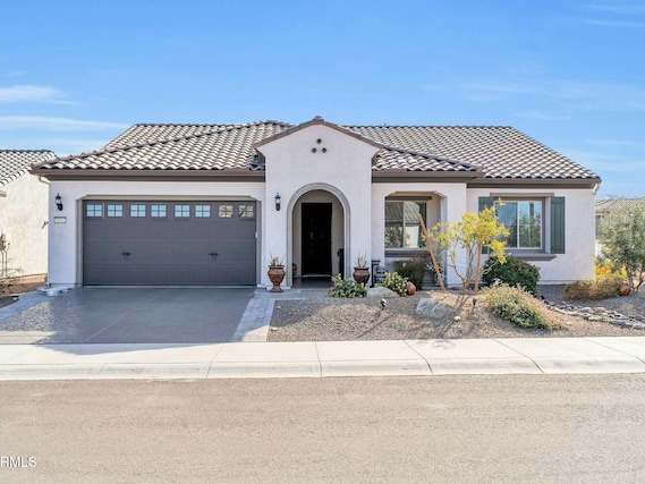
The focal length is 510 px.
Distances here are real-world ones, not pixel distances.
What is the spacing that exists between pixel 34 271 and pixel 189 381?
17.6 meters

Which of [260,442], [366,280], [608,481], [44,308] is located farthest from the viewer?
[366,280]

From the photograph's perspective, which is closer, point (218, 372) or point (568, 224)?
point (218, 372)

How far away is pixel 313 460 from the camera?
4.46m

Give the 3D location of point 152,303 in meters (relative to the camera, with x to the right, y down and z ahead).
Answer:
(-4.19, 1.51, 12.43)

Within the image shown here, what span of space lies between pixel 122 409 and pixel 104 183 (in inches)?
406

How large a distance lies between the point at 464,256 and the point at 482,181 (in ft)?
8.19

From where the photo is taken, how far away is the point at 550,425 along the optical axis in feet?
17.4

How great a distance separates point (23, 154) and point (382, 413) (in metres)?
22.8

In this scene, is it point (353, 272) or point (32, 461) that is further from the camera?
point (353, 272)

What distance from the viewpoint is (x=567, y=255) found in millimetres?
16220

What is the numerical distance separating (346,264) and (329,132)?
3.79 meters

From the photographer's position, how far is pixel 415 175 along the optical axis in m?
14.7

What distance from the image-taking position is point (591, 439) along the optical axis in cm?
492

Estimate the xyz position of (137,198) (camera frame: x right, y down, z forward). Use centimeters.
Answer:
(-552, -129, 1506)

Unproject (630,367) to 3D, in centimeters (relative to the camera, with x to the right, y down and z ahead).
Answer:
(465, 190, 767)

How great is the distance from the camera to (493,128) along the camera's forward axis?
860 inches

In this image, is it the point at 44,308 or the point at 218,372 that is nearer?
the point at 218,372

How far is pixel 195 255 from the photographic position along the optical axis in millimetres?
15002

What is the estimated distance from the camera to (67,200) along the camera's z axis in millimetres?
14474

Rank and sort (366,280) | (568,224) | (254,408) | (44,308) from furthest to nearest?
(568,224), (366,280), (44,308), (254,408)

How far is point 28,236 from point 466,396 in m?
20.2

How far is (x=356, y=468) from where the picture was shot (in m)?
4.32
